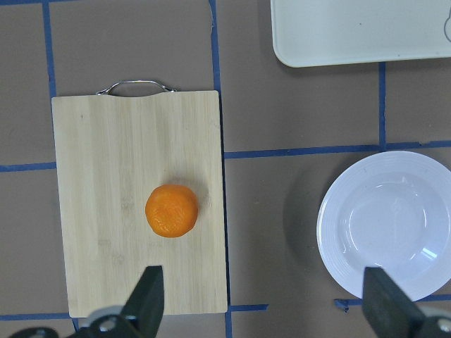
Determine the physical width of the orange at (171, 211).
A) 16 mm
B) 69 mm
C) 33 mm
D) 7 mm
B
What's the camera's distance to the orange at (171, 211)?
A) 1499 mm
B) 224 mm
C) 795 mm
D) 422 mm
D
